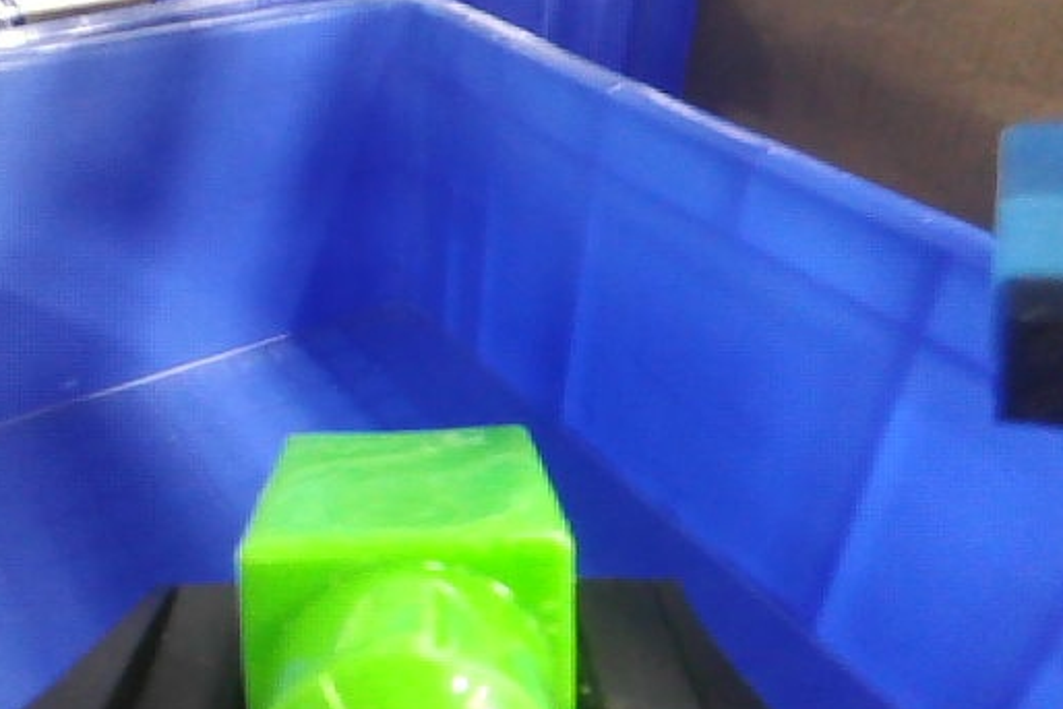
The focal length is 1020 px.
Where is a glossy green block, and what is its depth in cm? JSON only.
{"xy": [404, 530], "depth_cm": 9.5}
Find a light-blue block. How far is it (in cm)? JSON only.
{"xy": [1041, 271], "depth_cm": 15.5}
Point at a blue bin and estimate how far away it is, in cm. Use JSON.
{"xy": [751, 323], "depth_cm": 33.4}
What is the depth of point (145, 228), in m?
0.445
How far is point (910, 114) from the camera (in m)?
0.486
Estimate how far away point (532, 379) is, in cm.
45.9
